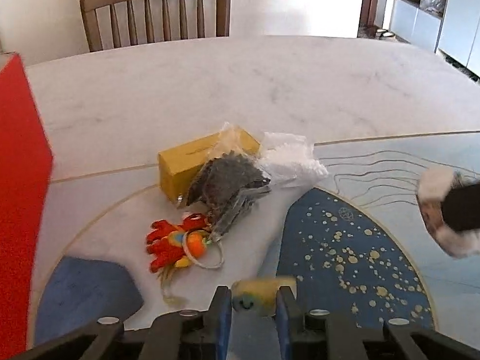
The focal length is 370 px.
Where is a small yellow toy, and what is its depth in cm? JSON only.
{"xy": [262, 295], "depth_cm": 15.2}
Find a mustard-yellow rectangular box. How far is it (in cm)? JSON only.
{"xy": [182, 166], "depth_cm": 24.8}
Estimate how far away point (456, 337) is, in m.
0.193
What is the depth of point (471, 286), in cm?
21.9
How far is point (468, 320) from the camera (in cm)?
20.1
